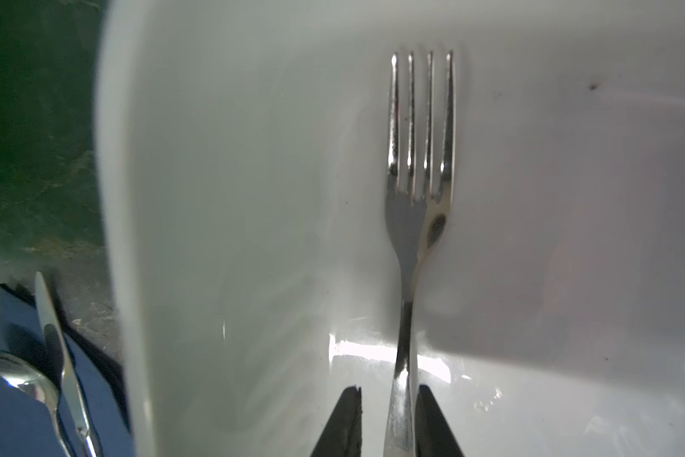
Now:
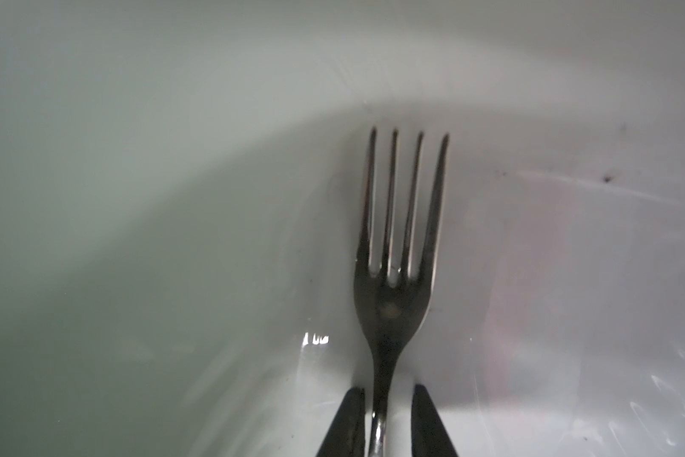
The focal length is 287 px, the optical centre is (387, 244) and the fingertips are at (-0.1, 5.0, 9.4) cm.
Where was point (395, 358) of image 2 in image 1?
[417, 270]
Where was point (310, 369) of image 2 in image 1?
[348, 285]
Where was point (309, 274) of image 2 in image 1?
[350, 198]
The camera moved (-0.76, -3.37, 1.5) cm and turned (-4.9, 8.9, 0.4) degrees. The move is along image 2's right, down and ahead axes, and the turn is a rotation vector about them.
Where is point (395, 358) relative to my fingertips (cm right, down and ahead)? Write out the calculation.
Same point in image 1: (417, 270)
Lens distortion: small
Corrected for the turn = (417, 270) rotated by (4.9, -8.9, -0.4) degrees = (372, 245)
Disparity in y = 245 − 358 = -113 px
Pixels from centre = 245 − 244 = 1 px
Depth = (focal length × move down − pixels from centre × move ahead) / disparity = (287 × (-3.37) − 1 × 1.5) / (-113) = (-967.19 − 1.5) / (-113) = -968.69 / (-113) = 8.6 cm
Right of the camera ≈ 0.2 cm
Down from the camera ≈ 3.2 cm
From the fingertips = (right, down, depth) − fingertips = (0.2, 3.2, 8.6) − (-0.1, 5.0, 9.4) = (0.3, -1.8, -0.8) cm
If I closed now, would that point be between the fingertips? no
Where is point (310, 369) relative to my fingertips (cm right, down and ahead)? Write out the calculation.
Same point in image 1: (348, 285)
Lens distortion: small
Corrected for the turn = (348, 285) rotated by (4.9, -8.9, -0.4) degrees = (302, 262)
Disparity in y = 262 − 369 = -107 px
Pixels from centre = 262 − 244 = 18 px
Depth = (focal length × move down − pixels from centre × move ahead) / disparity = (287 × (-3.37) − 18 × 1.5) / (-107) = (-967.19 − 27) / (-107) = -994.19 / (-107) = 9.3 cm
Right of the camera ≈ -2.5 cm
Down from the camera ≈ 3.8 cm
From the fingertips = (right, down, depth) − fingertips = (-2.5, 3.8, 9.3) − (-0.1, 5.0, 9.4) = (-2.4, -1.2, -0.1) cm
If I closed now, would that point be between the fingertips? maybe
